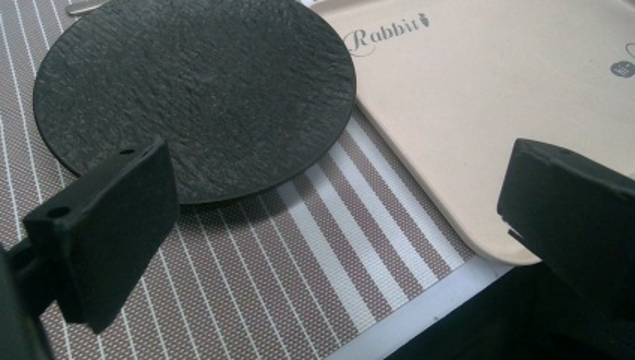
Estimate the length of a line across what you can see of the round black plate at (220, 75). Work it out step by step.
Actual size ≈ 20.1 cm
Edge pixels: (33, 102), (352, 102)
Size in pixels = 352 - 33 = 319 px
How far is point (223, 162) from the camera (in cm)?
19.6
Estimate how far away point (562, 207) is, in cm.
7.3
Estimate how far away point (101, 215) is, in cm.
6.1
